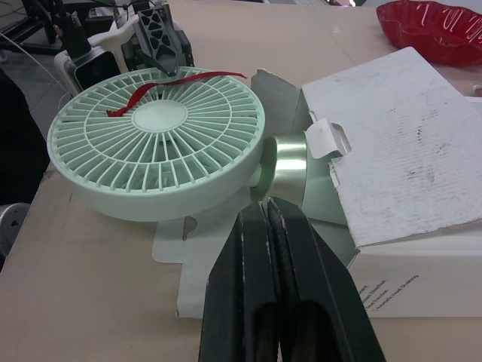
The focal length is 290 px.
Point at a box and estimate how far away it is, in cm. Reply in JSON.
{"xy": [405, 132], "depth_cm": 16.6}
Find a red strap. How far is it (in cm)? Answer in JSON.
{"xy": [141, 90], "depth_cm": 21.9}
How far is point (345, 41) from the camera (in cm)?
49.9
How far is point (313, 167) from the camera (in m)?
0.203
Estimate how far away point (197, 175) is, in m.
0.174
